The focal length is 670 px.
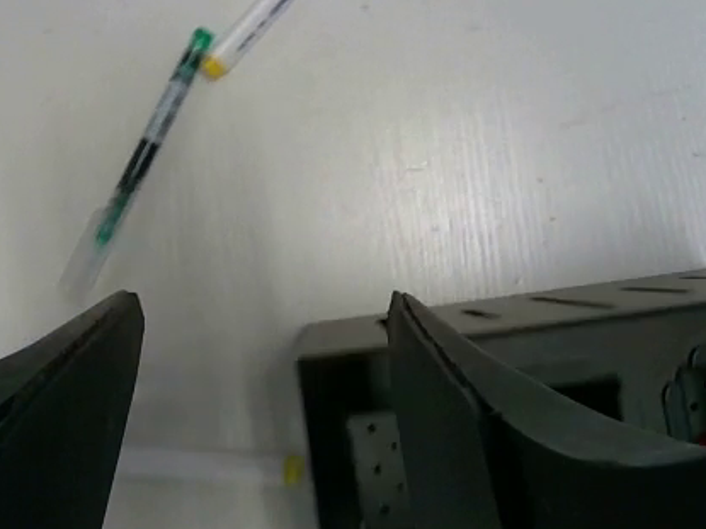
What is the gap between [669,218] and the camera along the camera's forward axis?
1.049ft

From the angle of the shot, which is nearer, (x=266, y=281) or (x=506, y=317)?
(x=506, y=317)

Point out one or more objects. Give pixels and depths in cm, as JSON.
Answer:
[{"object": "green pen", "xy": [147, 148], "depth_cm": 30.5}]

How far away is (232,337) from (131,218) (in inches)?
2.92

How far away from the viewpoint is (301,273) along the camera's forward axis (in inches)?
12.31

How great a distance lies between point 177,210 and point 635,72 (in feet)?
0.738

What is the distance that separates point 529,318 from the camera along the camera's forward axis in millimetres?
203

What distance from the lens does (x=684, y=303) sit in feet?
0.632

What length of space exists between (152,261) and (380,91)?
0.135m

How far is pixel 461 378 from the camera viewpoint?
99 millimetres

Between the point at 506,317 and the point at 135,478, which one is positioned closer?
the point at 506,317

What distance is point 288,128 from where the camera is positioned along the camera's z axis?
0.313 metres

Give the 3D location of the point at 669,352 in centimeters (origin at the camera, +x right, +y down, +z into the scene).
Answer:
(8.5, 2.4, 18.8)

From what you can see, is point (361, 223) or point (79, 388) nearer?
point (79, 388)

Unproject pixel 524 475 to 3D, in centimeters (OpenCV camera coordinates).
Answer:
(1.7, 2.1, 7.0)

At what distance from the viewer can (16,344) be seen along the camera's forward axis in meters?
0.307

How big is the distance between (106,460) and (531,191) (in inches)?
9.60

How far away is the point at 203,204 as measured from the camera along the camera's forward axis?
31.1 centimetres
